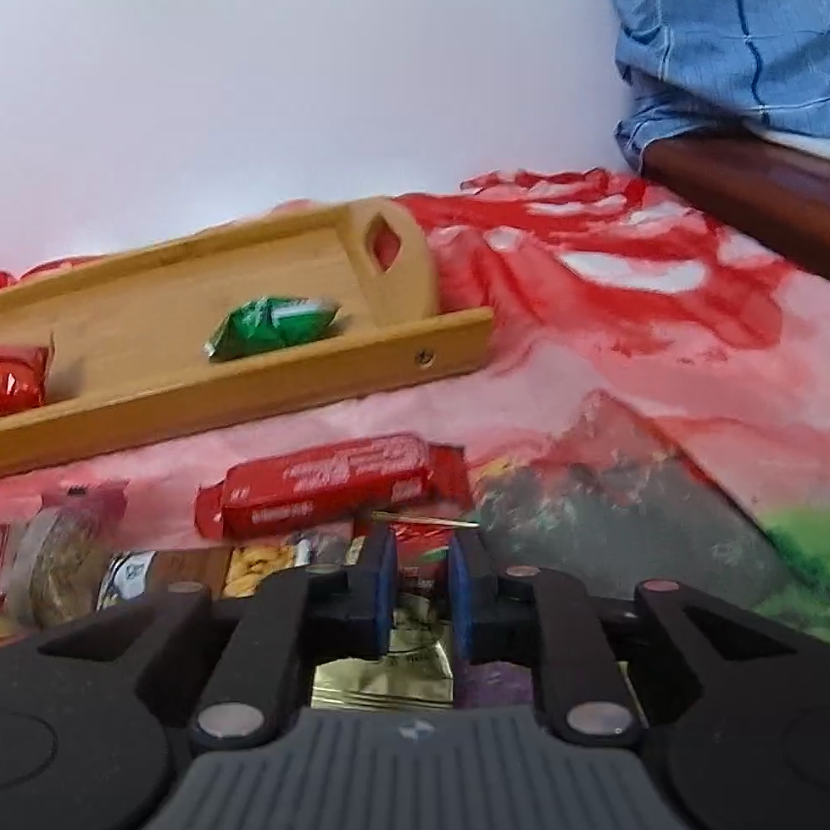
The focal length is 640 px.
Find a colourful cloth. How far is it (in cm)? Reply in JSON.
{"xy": [682, 406], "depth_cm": 23.3}
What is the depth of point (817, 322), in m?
0.295
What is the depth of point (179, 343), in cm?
32.5
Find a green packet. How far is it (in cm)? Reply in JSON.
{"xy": [263, 325], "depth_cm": 27.2}
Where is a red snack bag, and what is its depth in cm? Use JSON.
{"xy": [314, 487], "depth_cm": 19.7}
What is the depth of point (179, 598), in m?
0.083
